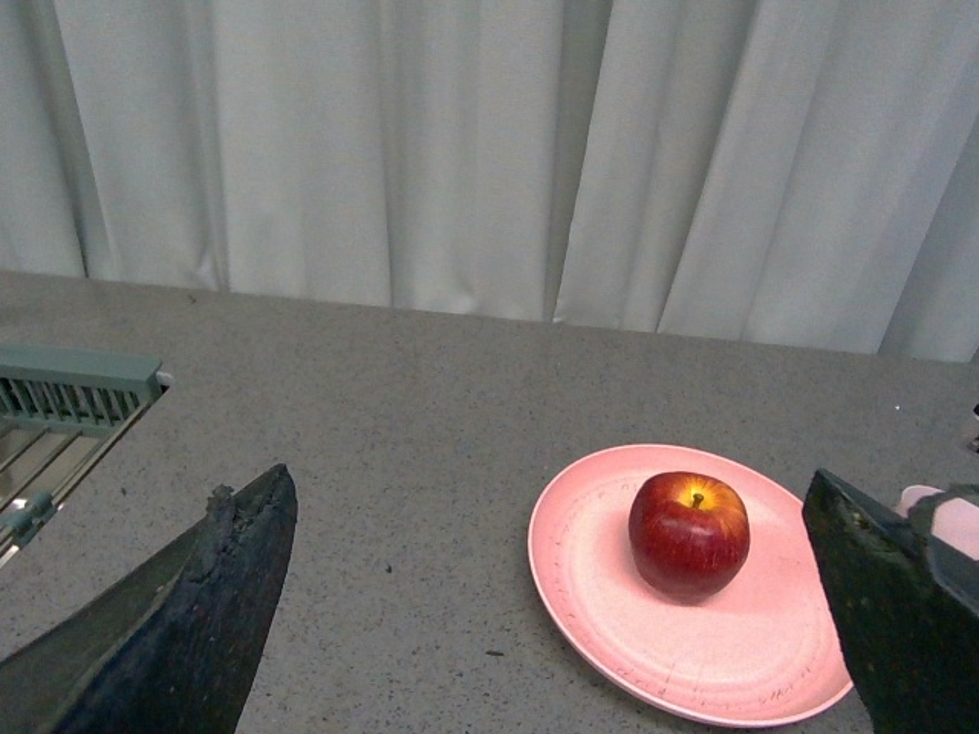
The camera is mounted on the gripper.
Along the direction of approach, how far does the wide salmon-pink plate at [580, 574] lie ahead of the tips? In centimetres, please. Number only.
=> 22.0
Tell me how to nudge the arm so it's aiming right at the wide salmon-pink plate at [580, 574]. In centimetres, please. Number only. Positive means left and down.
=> (-5.4, 26.5)
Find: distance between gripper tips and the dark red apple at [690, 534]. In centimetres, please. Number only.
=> 30.9
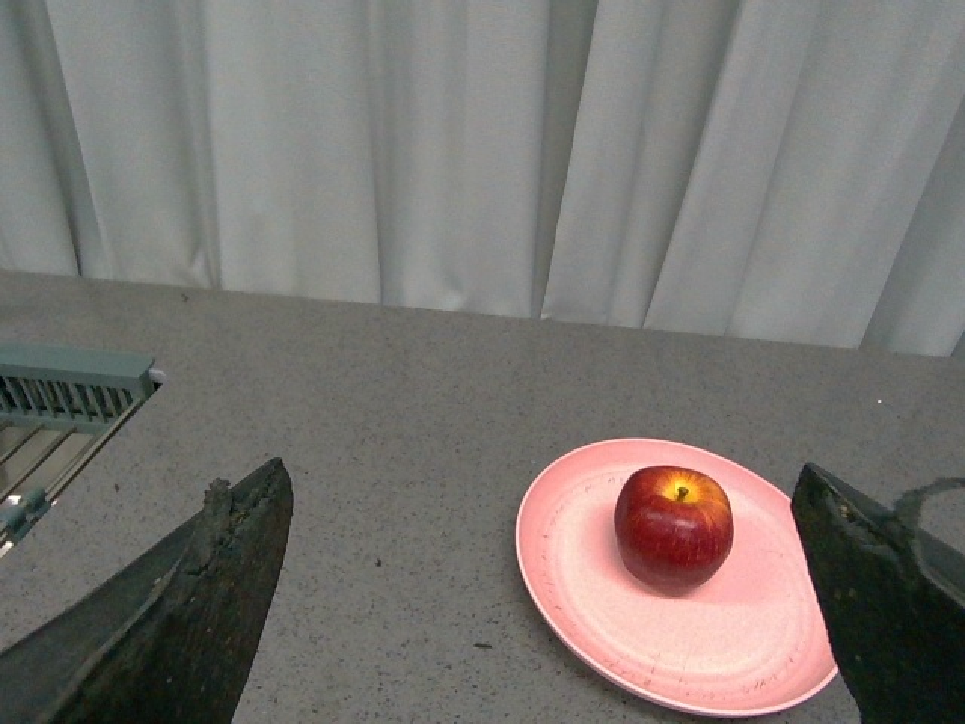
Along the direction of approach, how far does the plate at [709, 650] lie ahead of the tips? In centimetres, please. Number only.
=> 15.9
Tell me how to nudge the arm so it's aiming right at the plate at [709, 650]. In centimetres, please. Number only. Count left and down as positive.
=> (-13.3, 27.4)
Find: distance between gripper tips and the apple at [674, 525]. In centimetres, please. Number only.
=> 30.8
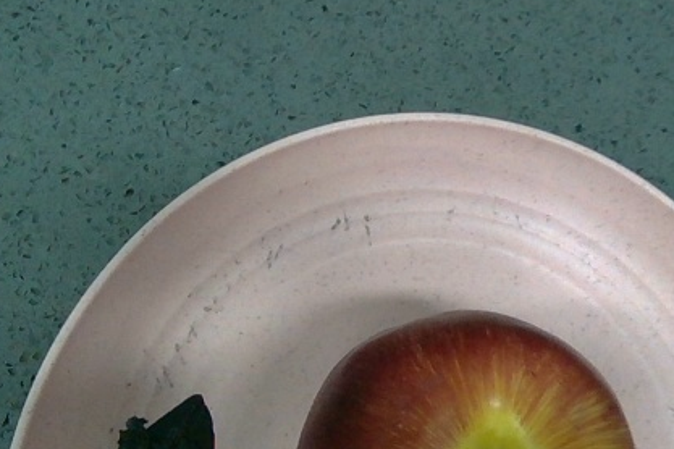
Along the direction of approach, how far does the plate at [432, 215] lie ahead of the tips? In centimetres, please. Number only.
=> 11.3
